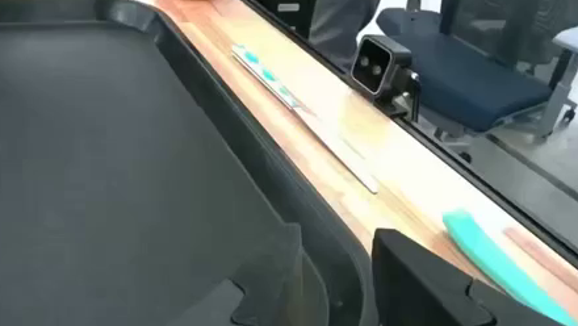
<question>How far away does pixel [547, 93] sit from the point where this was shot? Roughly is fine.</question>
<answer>50 in</answer>
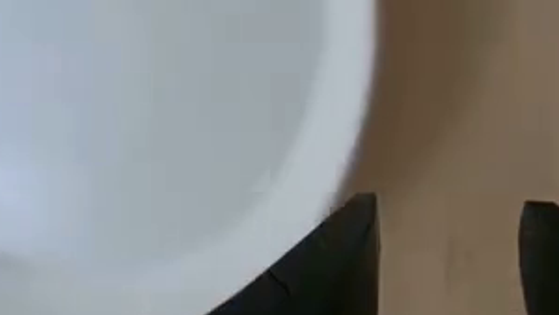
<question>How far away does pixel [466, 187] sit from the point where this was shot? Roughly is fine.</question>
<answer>7 in</answer>
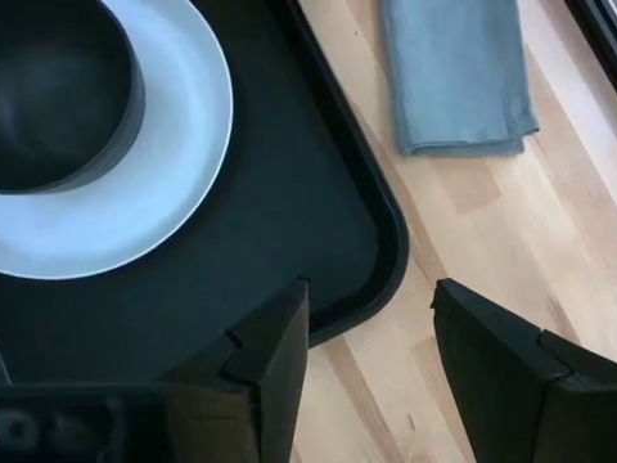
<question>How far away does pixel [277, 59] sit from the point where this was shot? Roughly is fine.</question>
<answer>14 in</answer>
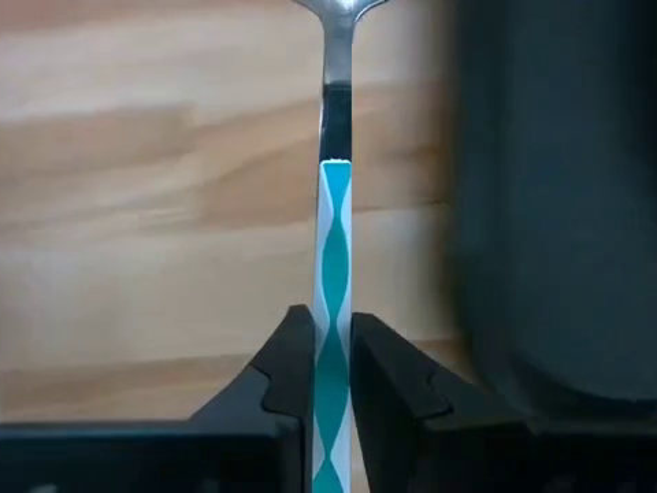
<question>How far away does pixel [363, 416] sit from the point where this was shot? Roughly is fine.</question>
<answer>4 in</answer>
